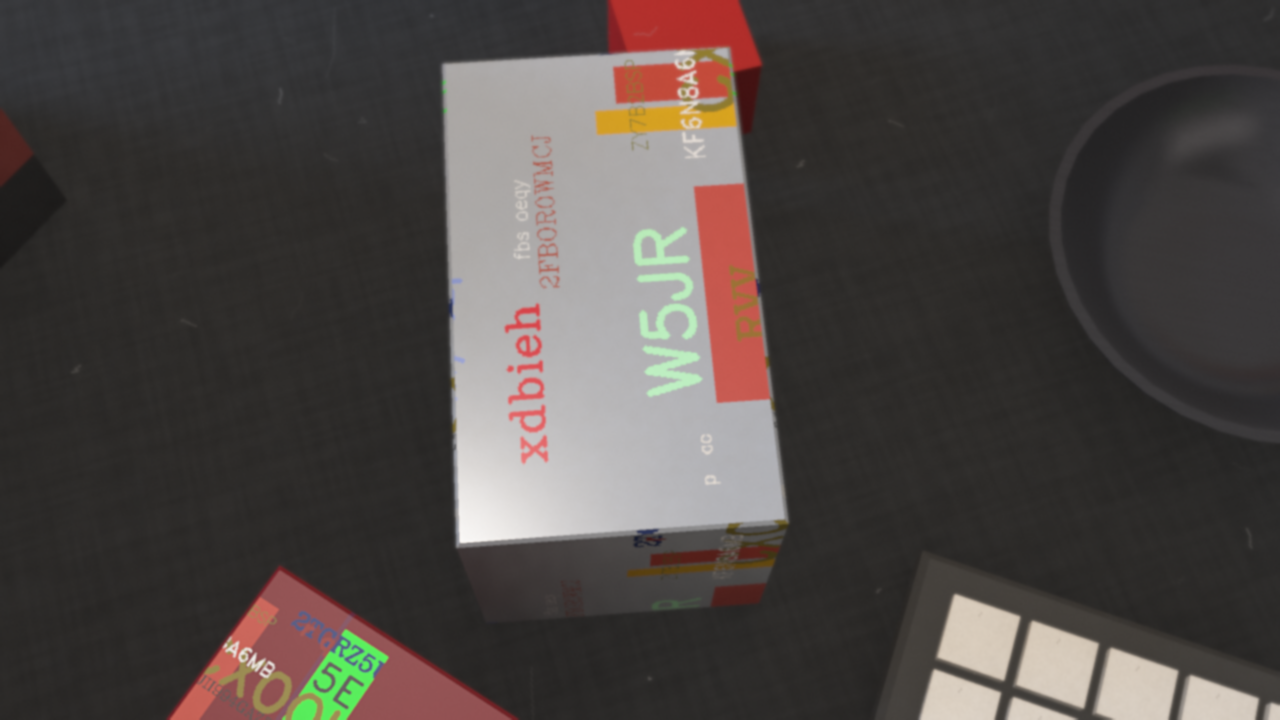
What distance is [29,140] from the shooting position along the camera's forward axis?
1.338ft

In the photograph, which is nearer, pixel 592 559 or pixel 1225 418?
pixel 592 559

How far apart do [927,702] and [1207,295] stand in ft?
0.466

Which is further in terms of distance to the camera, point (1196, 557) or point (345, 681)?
point (1196, 557)

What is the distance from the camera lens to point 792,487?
1.214 ft

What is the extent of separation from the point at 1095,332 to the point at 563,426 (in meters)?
0.143

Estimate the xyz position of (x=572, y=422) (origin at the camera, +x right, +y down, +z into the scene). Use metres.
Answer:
(-0.014, 0.013, 0.301)

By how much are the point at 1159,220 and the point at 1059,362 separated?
0.052m

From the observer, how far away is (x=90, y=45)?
1.380 ft

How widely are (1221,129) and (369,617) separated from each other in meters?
0.265

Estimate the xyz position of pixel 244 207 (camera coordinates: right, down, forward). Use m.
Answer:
(-0.111, -0.043, 0.400)

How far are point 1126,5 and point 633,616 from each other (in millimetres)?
238

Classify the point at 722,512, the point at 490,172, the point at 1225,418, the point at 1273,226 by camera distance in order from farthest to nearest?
the point at 1273,226 > the point at 1225,418 > the point at 490,172 > the point at 722,512

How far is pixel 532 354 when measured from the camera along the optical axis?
0.307 m

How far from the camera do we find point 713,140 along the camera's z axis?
328 mm

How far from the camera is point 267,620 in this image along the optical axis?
10.29 inches

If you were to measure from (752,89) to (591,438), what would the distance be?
0.442 ft

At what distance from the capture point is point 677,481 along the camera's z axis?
29.6 cm

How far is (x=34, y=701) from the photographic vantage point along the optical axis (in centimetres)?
34.7

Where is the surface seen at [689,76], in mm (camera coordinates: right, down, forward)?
(12, -66, 335)

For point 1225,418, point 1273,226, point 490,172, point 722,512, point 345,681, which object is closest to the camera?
point 345,681

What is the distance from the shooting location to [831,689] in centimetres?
35.0

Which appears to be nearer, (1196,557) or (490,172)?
(490,172)
